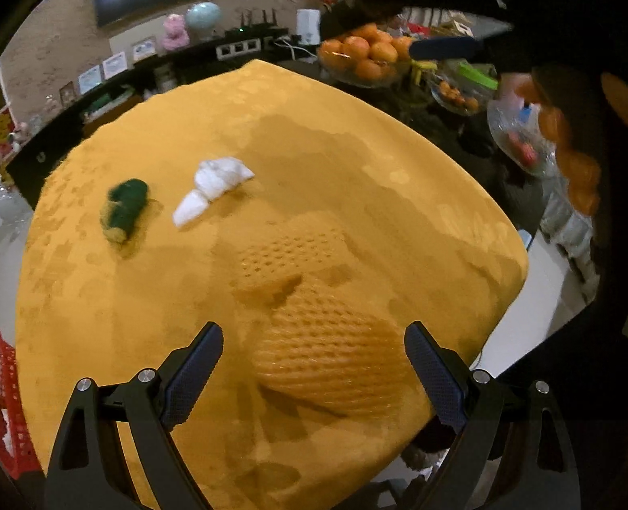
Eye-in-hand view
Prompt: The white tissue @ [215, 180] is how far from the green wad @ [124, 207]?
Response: 8.7 centimeters.

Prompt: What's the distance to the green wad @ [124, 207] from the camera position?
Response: 16.6 centimeters.

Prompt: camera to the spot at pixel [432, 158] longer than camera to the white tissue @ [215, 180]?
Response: Yes.

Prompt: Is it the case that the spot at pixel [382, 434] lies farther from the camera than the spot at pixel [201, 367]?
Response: Yes.

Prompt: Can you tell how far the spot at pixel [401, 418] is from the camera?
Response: 11.0 centimeters.

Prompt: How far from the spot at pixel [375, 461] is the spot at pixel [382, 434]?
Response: 1.7 centimeters.

